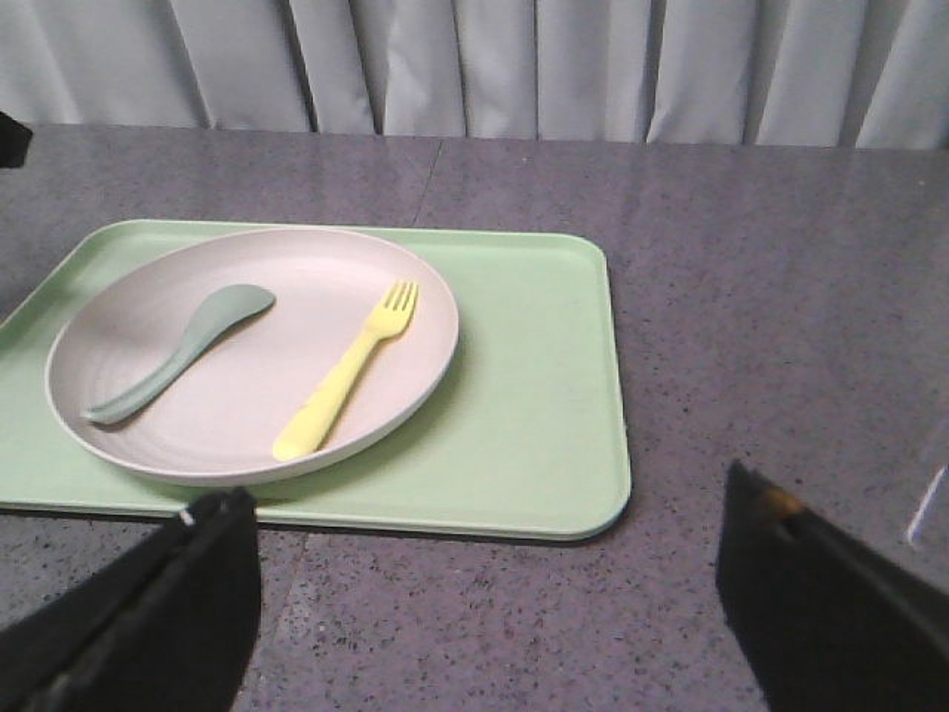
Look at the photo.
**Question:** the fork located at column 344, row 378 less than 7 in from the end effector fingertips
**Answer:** no

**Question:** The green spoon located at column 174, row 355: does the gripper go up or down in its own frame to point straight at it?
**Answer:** down

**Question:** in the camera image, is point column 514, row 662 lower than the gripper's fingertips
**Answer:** yes

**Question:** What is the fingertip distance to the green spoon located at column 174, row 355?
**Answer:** around 14.5 in

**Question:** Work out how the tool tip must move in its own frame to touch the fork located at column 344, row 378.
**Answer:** left 3.0 in / down 3.8 in / forward 11.1 in

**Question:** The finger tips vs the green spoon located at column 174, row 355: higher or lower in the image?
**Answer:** lower

